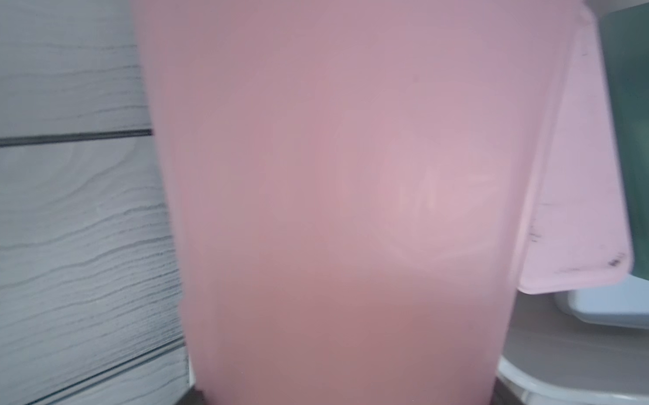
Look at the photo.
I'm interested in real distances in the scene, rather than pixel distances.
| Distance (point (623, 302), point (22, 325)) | 46 cm. |
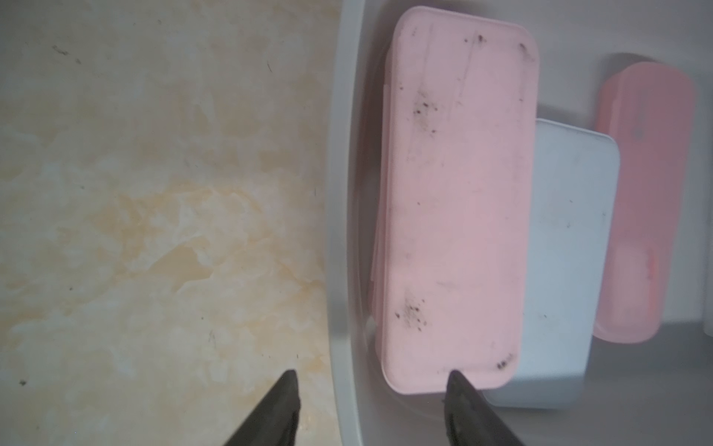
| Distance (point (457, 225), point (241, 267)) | 15 cm. |
